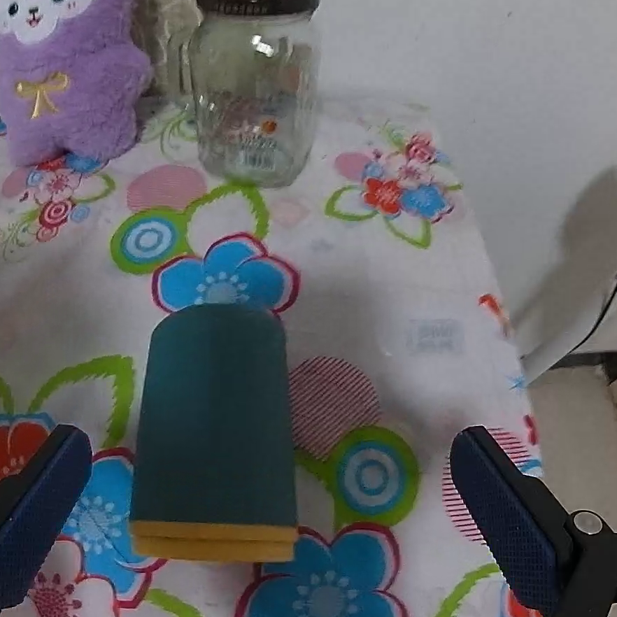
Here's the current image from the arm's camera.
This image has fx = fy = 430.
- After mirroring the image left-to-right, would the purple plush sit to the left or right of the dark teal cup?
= right
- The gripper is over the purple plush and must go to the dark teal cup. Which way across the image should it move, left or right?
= right
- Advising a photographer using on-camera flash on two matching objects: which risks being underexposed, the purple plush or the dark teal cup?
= the purple plush
